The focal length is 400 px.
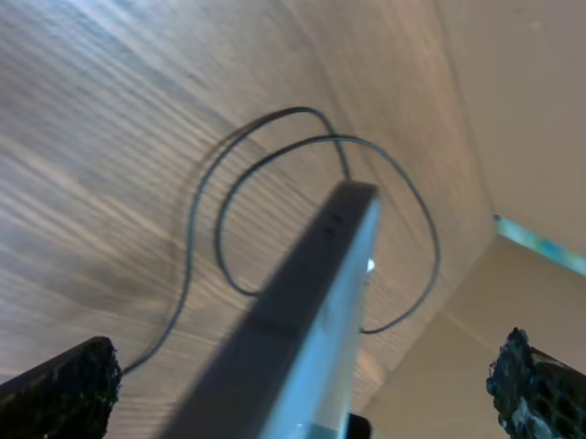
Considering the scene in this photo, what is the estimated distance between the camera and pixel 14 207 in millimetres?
289

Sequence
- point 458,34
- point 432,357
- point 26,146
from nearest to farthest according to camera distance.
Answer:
point 26,146 < point 458,34 < point 432,357

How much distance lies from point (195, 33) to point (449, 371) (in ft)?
2.425

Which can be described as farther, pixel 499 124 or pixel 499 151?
pixel 499 151

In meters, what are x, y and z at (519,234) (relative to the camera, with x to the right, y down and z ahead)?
(0.466, 0.032, 0.788)

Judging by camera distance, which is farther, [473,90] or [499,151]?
[499,151]

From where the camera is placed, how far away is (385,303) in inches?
26.47

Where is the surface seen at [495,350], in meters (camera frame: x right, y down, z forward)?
(0.387, 0.252, 0.735)

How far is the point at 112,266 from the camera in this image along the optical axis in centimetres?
35.2

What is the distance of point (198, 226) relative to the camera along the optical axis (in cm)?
38.6

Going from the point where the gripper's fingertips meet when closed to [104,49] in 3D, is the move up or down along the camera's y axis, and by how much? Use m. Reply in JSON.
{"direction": "up", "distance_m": 0.151}

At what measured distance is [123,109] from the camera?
0.992 feet

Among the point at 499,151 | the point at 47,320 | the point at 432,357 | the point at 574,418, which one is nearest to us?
the point at 574,418

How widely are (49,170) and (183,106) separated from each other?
0.109 meters

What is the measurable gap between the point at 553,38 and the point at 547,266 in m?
0.528

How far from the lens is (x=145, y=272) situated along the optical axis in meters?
0.375

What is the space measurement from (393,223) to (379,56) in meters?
0.248

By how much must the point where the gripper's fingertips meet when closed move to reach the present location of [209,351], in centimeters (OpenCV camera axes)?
(-10.2, 12.2, 37.6)

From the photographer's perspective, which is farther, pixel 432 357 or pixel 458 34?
pixel 432 357

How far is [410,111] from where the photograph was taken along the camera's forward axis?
49.7 cm

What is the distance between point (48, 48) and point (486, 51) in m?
0.433

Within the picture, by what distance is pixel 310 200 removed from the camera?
46.0 cm

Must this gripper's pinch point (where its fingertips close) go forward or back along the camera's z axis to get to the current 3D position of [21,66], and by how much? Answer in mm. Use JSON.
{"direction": "forward", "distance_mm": 161}

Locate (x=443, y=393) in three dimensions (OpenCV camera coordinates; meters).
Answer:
(0.291, 0.336, 0.746)

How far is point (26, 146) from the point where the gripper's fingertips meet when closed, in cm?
27.2

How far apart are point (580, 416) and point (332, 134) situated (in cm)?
39.1

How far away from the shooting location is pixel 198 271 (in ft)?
1.343
